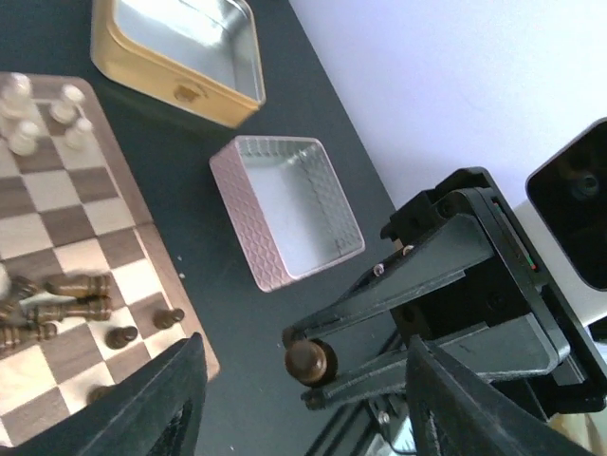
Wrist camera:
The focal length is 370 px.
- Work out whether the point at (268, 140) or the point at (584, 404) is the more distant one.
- My answer is the point at (268, 140).
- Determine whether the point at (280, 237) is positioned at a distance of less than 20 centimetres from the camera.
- No.
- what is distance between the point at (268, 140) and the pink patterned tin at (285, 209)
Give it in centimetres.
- 9.6 centimetres or so.
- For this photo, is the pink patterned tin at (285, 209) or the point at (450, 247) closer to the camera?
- The point at (450, 247) is in front.
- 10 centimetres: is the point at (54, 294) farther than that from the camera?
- Yes.
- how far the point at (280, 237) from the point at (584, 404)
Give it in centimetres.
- Just about 38.0 centimetres.
